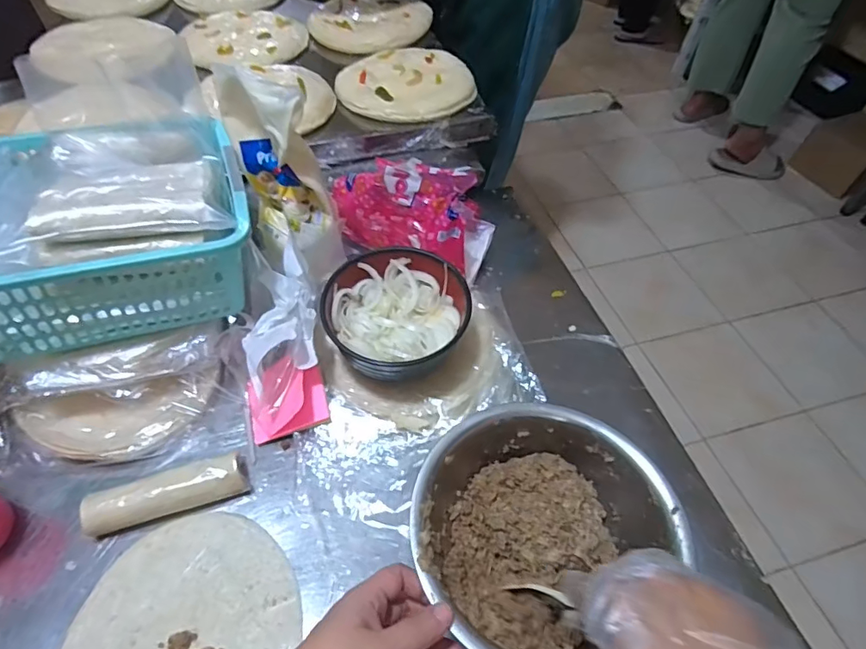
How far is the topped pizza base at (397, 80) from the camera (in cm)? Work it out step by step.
Edge pixels: (334, 86), (476, 87)
Physical size: about 20.3 cm
Size in pixels = sqrt((476 - 334)^2 + (87 - 86)^2) = 142 px
Focal length: about 500 px
Depth = focal length * physical size / size in pixels = 500 * 20.3 / 142 = 71.5 cm
